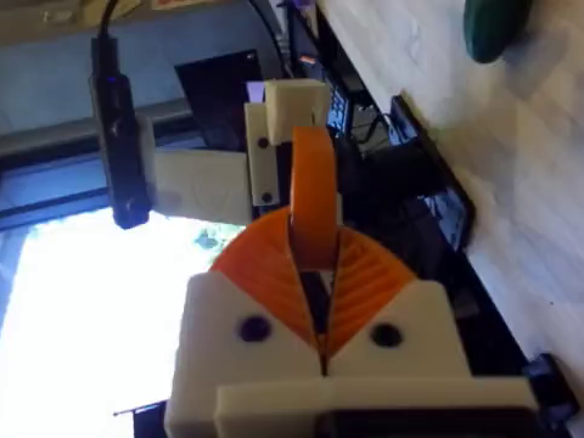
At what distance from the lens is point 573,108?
9.88 inches

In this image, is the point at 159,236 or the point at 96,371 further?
the point at 159,236

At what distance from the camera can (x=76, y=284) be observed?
7.789ft

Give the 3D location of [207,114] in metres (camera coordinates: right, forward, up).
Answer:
(-0.370, 1.977, 0.459)

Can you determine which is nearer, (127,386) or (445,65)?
(445,65)

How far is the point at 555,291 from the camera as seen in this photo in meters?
0.313

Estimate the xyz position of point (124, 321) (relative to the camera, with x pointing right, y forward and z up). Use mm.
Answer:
(-846, 2317, -522)

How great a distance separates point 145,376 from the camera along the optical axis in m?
2.218

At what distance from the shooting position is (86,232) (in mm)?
2471

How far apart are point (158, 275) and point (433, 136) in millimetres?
2177

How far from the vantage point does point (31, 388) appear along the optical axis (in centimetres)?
216.2

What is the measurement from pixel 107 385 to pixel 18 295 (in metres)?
0.659

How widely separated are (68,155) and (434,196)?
257.6 cm

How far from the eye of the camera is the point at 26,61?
7.504ft

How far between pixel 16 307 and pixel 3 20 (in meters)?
1.427

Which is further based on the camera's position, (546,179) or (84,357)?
(84,357)

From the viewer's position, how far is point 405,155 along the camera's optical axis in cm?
47.0

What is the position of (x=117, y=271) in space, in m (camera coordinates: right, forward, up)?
(-0.921, 2.415, -0.280)

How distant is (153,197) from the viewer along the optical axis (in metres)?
0.378

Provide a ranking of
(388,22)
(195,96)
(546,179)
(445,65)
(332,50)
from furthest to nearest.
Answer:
(195,96), (332,50), (388,22), (445,65), (546,179)

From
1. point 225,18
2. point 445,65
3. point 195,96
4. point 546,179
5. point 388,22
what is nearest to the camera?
point 546,179

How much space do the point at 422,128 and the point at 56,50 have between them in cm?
235.5

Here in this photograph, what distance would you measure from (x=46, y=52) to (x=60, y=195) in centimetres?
75.0
